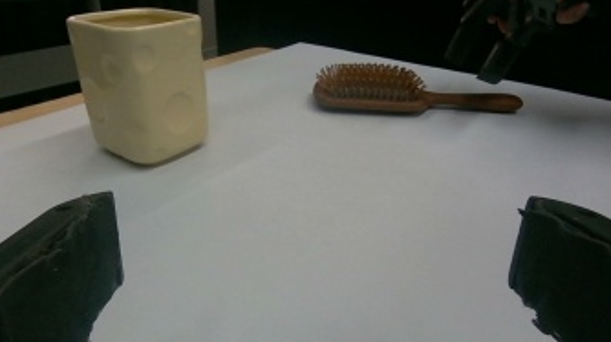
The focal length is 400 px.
(1) What's the z-distance of the brush handle from the camera?
Solution: approximately 455 mm
(2) Compare the cup with the hairbrush: which one is closer to the camera?
Solution: the cup
(3) Exceeds 200 mm in width: the cup? True or false?
Solution: false
(4) how far is the hairbrush near (357, 86) from the brush handle near (505, 103) in real life
Solution: approximately 175 mm
